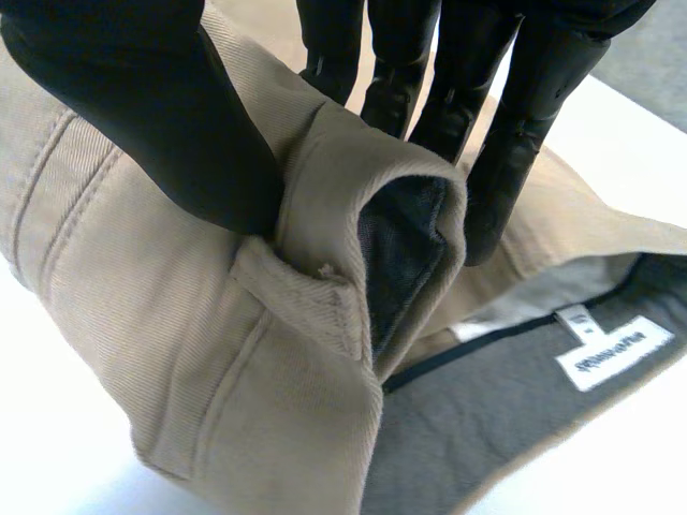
i need the depth for point 672,97
I need it in centimeters. No need to be exact. Tell me briefly. -> Looks like 58 cm.
i need the depth for point 583,129
I need it in centimeters. No need to be exact. Tell me briefly. -> Looks like 44 cm.
i need the depth for point 663,72
I need it in centimeters. No need to be exact. Tell me briefly. -> Looks like 58 cm.
